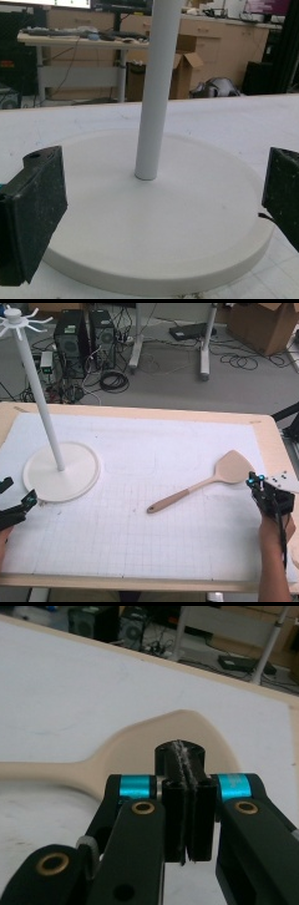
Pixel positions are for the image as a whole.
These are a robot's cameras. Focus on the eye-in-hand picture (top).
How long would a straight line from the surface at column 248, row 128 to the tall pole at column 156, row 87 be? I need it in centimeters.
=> They're about 25.3 cm apart.
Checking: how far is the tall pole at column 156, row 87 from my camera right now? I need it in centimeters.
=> About 19.5 cm from the camera.
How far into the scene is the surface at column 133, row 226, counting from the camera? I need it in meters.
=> Maybe 0.176 m.
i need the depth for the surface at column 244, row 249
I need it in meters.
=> I'd say 0.167 m.
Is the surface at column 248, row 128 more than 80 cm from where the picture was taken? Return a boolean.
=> false
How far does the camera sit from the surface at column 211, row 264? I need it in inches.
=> Around 6.1 in.
